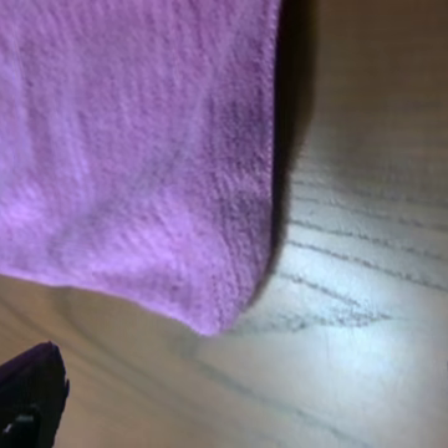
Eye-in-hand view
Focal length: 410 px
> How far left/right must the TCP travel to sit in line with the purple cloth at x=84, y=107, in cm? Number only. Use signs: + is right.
-7.8
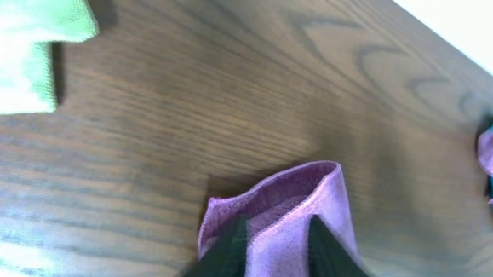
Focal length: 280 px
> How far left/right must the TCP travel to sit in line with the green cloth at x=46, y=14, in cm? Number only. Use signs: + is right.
-12.0
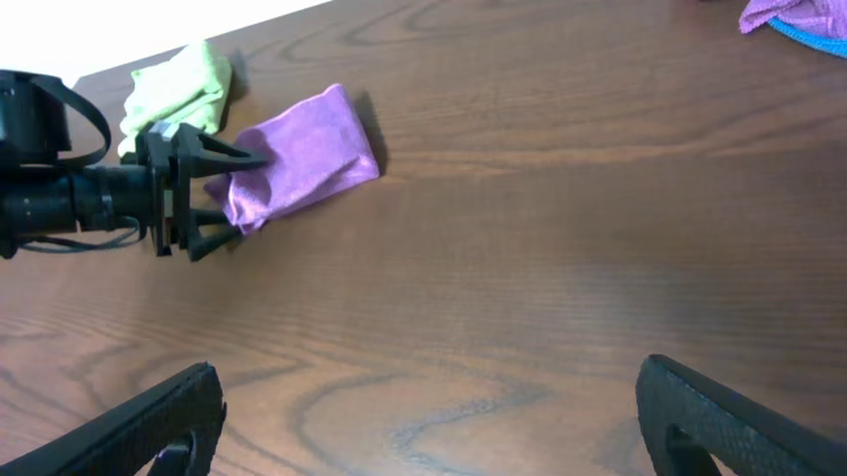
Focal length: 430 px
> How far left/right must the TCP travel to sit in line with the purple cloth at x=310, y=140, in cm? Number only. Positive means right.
-11.1
